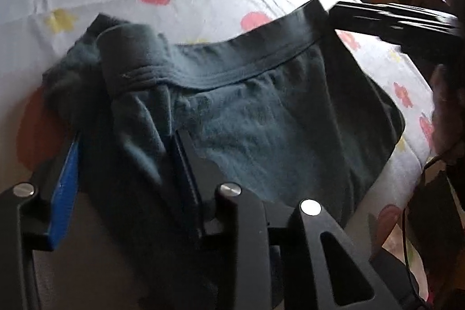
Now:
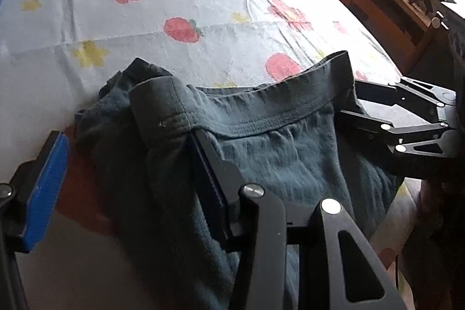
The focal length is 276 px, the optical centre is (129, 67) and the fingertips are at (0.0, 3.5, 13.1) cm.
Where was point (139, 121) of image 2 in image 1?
[100, 69]
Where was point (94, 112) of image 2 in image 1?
[58, 67]
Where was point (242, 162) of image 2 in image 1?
[216, 111]
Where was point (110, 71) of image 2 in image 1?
[79, 33]
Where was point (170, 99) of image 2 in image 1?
[137, 49]
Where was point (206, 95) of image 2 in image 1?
[176, 48]
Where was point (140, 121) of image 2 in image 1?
[101, 69]
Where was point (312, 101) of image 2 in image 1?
[289, 46]
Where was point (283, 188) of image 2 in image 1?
[264, 137]
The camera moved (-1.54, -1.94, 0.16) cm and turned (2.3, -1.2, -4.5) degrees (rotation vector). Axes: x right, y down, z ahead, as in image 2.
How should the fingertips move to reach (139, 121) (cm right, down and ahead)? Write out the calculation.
In image 1: (100, 69)
Lens distortion: small
Corrected for the turn = (100, 69) rotated by (-2.3, 1.2, 4.5) degrees = (105, 78)
Parallax in y = 78 - 121 = -43 px
Pixels from centre = 78 - 67 = 11 px
Depth = (focal length × move down - pixels from centre × move ahead) / parallax = (276 × (-1.94) - 11 × 0.16) / (-43) = (-535.44 - 1.76) / (-43) = -537.2 / (-43) = 12.5 cm
Right of the camera = (x - centre x) × depth / focal length = (139 - 129) × 12.5 / 276 = 0.5 cm
Down from the camera = (y - centre y) × depth / focal length = (121 - 67) × 12.5 / 276 = 2.4 cm
From the fingertips = (right, down, depth) - fingertips = (0.5, 2.4, 12.5) - (0.0, 3.5, 13.1) = (0.5, -1.1, -0.6) cm
Would closing now pinch that exact spot? maybe
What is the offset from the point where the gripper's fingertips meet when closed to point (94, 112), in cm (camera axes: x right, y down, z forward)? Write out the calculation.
In image 1: (58, 67)
Lens distortion: small
Corrected for the turn = (58, 67) rotated by (-2.3, 1.2, 4.5) degrees = (64, 73)
Parallax in y = 73 - 112 = -39 px
Pixels from centre = 73 - 67 = 6 px
Depth = (focal length × move down - pixels from centre × move ahead) / parallax = (276 × (-1.94) - 6 × 0.16) / (-39) = (-535.44 - 0.96) / (-39) = -536.4 / (-39) = 13.8 cm
Right of the camera = (x - centre x) × depth / focal length = (94 - 129) × 13.8 / 276 = -1.8 cm
Down from the camera = (y - centre y) × depth / focal length = (112 - 67) × 13.8 / 276 = 2.2 cm
From the fingertips = (right, down, depth) - fingertips = (-1.8, 2.2, 13.8) - (0.0, 3.5, 13.1) = (-1.8, -1.3, 0.7) cm
Would closing now pinch that exact spot? maybe
